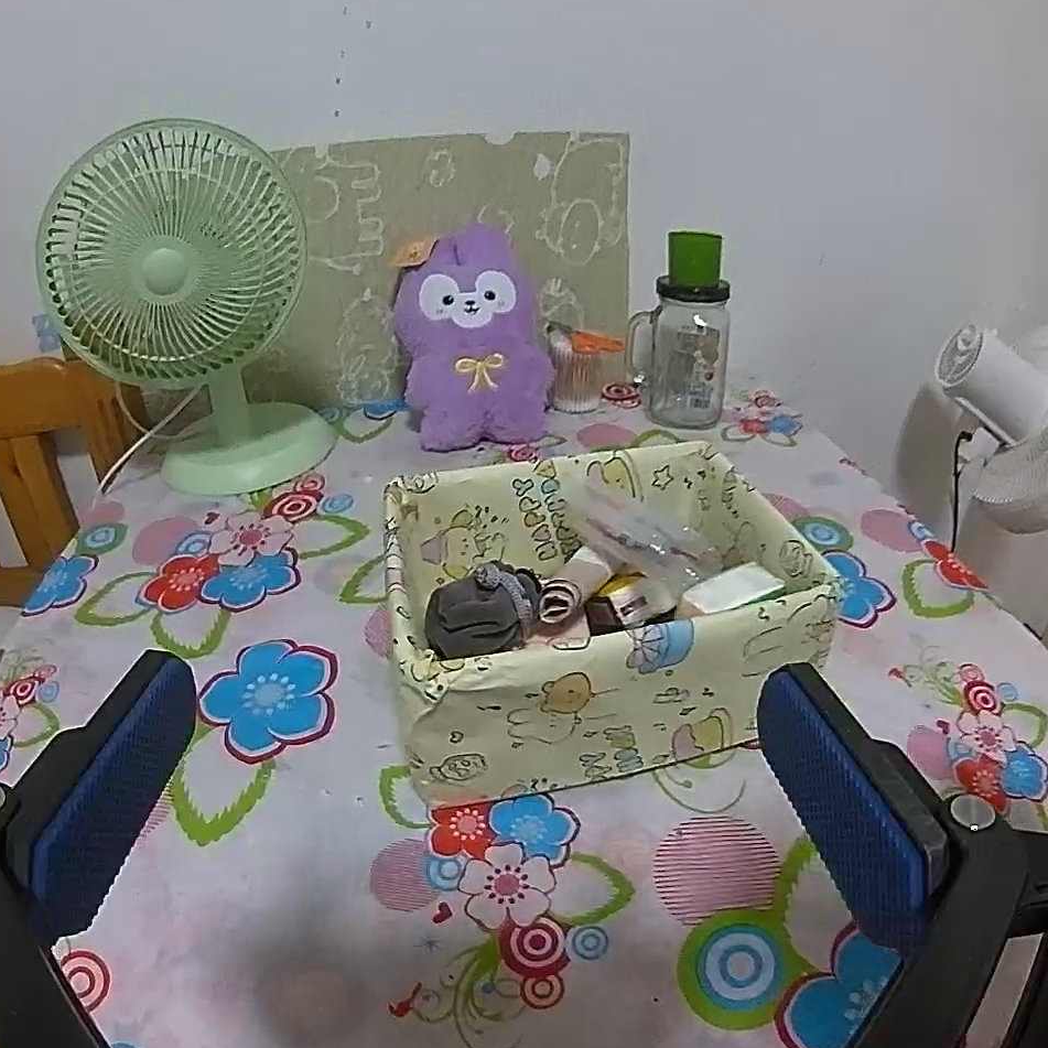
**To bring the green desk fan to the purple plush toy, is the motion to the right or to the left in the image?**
right

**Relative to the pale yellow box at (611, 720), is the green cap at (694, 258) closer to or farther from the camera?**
farther

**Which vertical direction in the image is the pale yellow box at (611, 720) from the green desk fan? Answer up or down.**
down

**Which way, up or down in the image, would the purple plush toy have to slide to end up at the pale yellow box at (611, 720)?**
down

